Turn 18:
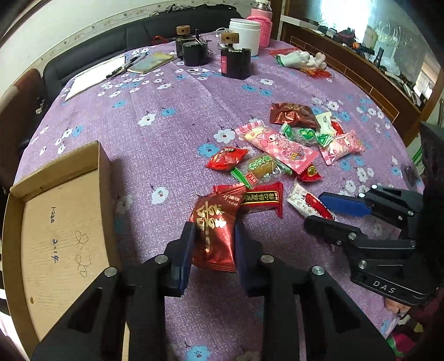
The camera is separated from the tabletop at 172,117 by 8.6 inches.
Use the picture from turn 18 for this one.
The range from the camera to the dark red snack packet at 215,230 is 4.3 inches.
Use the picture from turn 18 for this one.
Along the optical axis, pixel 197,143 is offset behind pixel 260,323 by 3.6 inches.
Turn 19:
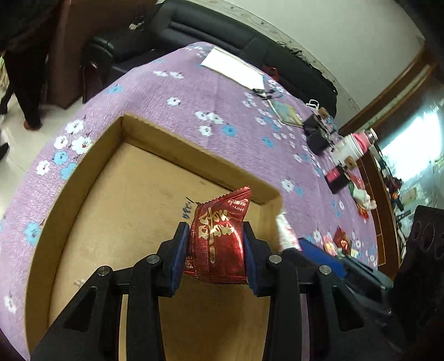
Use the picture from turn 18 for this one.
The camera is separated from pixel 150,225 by 5.7 inches.
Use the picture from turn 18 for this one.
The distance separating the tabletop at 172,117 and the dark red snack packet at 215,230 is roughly 6.8 inches.
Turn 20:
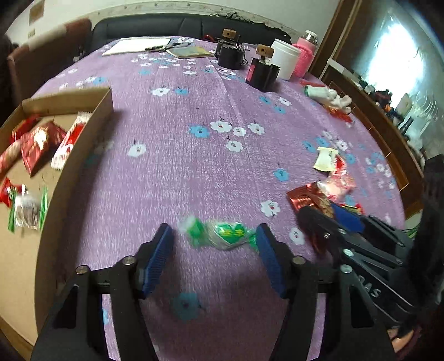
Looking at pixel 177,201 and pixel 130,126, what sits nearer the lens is pixel 177,201.
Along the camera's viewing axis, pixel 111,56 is 11.8 inches out.
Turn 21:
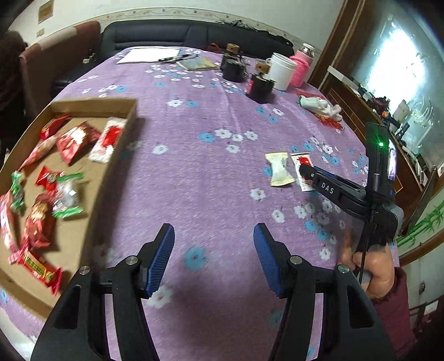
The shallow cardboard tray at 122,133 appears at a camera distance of 7.1 inches.
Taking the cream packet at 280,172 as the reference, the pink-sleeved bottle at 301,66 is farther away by 7.9 inches.
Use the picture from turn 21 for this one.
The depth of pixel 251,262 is 6.4 inches.
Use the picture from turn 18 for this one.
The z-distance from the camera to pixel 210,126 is 8.2 inches.
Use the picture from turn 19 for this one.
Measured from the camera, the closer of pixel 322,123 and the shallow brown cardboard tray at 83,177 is the shallow brown cardboard tray at 83,177.
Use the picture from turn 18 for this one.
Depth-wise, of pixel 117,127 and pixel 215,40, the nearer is pixel 117,127.
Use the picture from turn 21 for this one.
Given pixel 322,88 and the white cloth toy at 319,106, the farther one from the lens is pixel 322,88.
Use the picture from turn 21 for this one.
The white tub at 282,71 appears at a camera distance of 15.4 inches.
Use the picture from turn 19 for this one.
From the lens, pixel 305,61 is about 41.8 inches away.
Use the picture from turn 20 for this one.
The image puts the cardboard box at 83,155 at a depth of 4.9 inches.
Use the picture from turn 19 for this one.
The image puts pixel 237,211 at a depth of 4.6 inches.
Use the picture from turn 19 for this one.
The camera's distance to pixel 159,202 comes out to 6.2 inches.
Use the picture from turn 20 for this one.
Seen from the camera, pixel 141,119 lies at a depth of 7.1 inches.
